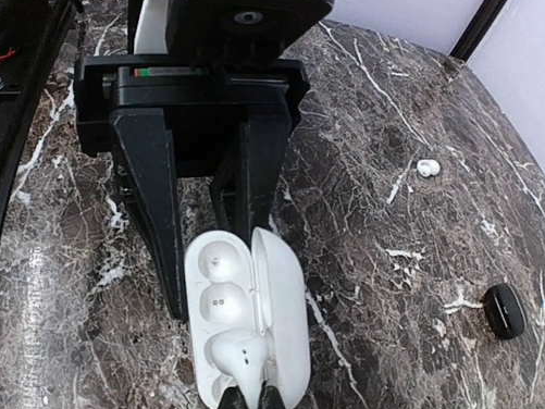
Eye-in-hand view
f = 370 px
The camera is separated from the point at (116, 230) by two hundred forty millimetres.
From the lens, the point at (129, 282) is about two hundred twenty-three millimetres away.
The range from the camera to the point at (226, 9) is seventy-six millimetres.
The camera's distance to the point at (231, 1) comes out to seventy-two millimetres.
